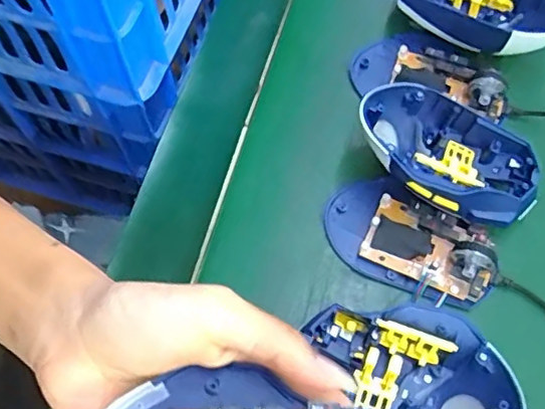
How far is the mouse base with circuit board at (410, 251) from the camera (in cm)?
35.6
